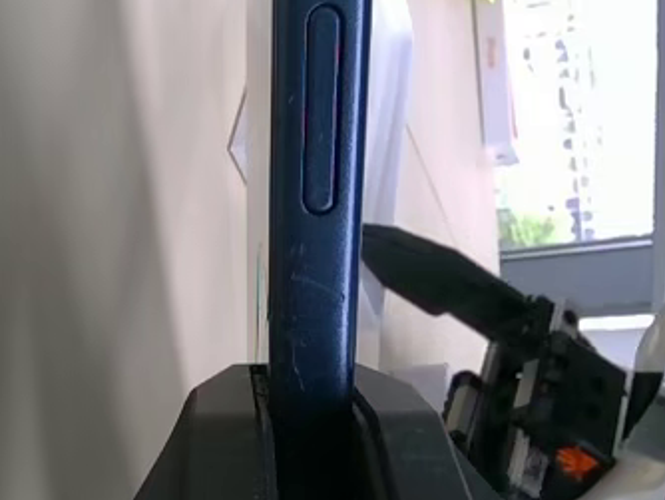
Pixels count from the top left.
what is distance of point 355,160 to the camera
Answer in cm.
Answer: 8.1 cm
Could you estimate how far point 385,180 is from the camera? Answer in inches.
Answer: 12.7 in
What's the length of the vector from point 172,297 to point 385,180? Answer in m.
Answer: 0.163 m
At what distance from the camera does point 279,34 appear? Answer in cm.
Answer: 7.9 cm
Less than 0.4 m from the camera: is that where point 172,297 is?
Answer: Yes
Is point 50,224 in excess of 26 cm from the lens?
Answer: No
